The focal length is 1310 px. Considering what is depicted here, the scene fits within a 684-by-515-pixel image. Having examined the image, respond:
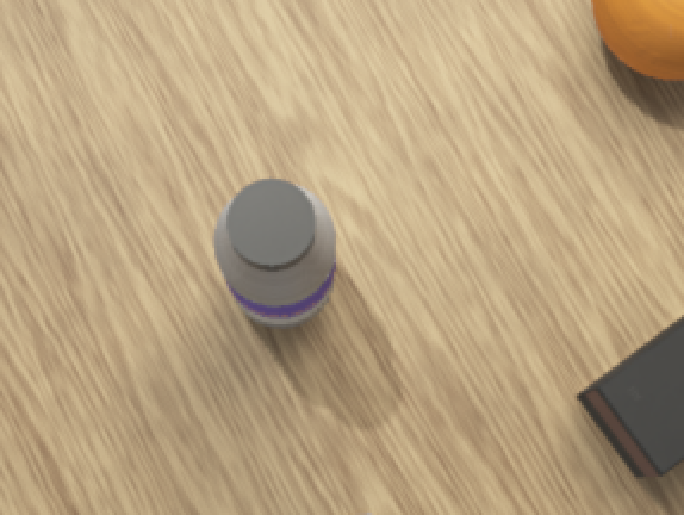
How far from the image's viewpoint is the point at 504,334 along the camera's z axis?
550 millimetres

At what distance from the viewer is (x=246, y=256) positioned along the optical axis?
439 millimetres

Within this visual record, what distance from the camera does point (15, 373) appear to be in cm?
54.5

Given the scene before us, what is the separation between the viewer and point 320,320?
21.66 inches

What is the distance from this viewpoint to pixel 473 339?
549 mm

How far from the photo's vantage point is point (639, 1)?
51.5 centimetres

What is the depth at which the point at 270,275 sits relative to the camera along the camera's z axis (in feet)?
1.499

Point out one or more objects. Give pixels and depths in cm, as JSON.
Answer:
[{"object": "bottle", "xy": [277, 253], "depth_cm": 44.0}]

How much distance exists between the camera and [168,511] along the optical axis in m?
0.536
